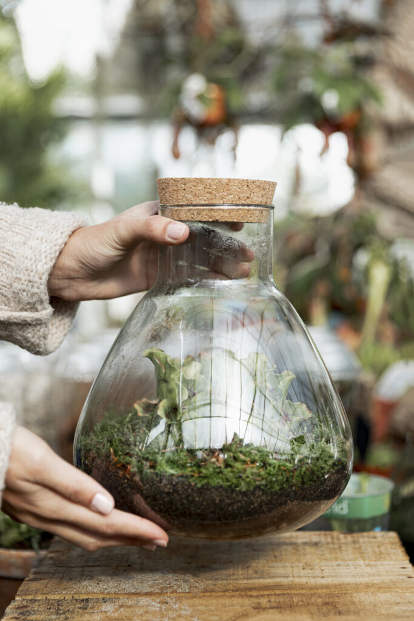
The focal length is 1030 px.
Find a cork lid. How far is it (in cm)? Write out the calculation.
Location: (214, 190)
Endpoints: (159, 190), (273, 191)
Span in pixels = √((273 − 159)² + (191 − 190)²) = 114 px
Actual span ≈ 9.7 cm
Depth = focal length × actual span ÷ span in pixels = 1030 × 9.7 ÷ 114 = 87.6 cm
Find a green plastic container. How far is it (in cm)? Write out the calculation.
Location: (362, 505)
Endpoints: (332, 529), (391, 481)
Span in pixels = √((391 − 332)² + (529 − 481)²) = 76 px
Actual span ≈ 7.9 cm
Depth = focal length × actual span ÷ span in pixels = 1030 × 7.9 ÷ 76 = 107.1 cm
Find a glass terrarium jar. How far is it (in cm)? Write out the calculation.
Location: (216, 385)
Endpoints: (211, 181), (221, 537)
Span in pixels = √((221 − 211)² + (537 − 181)²) = 356 px
Actual span ≈ 29.5 cm
Depth = focal length × actual span ÷ span in pixels = 1030 × 29.5 ÷ 356 = 85.4 cm
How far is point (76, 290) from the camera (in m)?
1.018
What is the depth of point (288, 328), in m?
0.899
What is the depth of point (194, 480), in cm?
81.9
